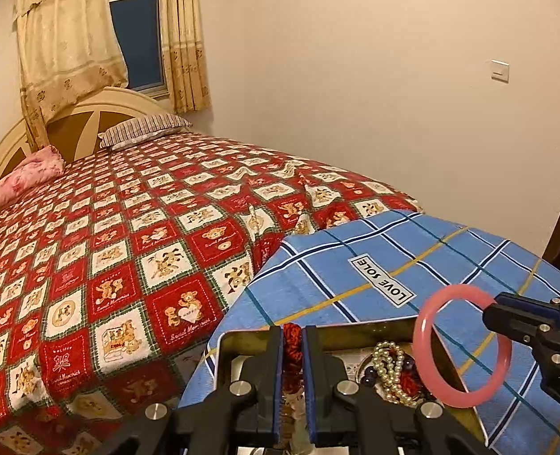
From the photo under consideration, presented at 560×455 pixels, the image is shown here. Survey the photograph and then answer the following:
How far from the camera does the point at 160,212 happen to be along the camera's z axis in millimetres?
559

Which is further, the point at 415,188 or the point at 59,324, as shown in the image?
the point at 415,188

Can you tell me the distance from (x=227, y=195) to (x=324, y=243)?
0.291 metres

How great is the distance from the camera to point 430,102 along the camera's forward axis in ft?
3.721

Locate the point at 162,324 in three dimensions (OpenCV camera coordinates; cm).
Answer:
(-14.9, 11.7, 30.5)

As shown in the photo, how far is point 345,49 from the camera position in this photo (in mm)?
1385

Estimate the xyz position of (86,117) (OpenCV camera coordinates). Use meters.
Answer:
(-1.376, -0.844, 1.488)

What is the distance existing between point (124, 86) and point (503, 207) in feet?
8.278

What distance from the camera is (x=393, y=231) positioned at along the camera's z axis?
0.420 meters

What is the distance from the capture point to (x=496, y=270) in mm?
324

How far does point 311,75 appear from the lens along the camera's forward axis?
167.4 cm

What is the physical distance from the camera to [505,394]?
0.167 m

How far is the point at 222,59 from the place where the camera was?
6.643 feet

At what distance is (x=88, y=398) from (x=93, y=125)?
196.6cm

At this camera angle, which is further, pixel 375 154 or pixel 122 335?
pixel 375 154

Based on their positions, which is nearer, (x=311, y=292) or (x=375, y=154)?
(x=311, y=292)

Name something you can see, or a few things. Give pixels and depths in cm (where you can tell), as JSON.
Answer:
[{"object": "open metal tin", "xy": [238, 336], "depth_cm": 21.8}, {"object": "bangle", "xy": [461, 349]}, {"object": "red beaded strand", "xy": [292, 349]}, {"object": "pearl strand", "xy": [389, 371]}, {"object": "blue plaid cloth", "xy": [376, 260], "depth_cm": 36.6}, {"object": "red patterned cover", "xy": [109, 247], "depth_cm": 44.5}]

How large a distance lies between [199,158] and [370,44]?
3.802 feet
